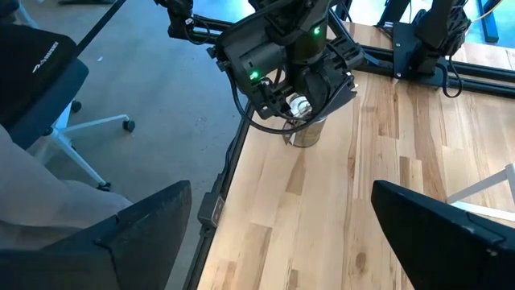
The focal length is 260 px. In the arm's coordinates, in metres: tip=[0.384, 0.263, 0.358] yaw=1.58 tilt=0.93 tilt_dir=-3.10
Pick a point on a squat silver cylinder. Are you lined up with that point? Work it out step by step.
Squat silver cylinder: pixel (302, 139)
Spot straight below the gripper: (278, 279)
Error right in the picture ~ 0.055 m
Error up in the picture ~ 0.245 m
Picture right, in the arm's axes = (cos(yaw), sin(yaw)) = (cos(1.58), sin(1.58)) = (-0.009, 1.000)
Picture up, in the arm's axes = (-sin(yaw), cos(yaw)) = (-1.000, -0.009)
Move = error right * picture right + error up * picture up = 0.055 * (-0.009, 1.000) + 0.245 * (-1.000, -0.009) = (-0.245, 0.053) m
New position = tip + move = (0.384, 0.263) + (-0.245, 0.053) = (0.139, 0.316) m
Distance to move = sqrt((-0.245)**2 + 0.053**2) = 0.251 m
Lined up (within 0.02 m)? 0.251 >= 0.02, so no
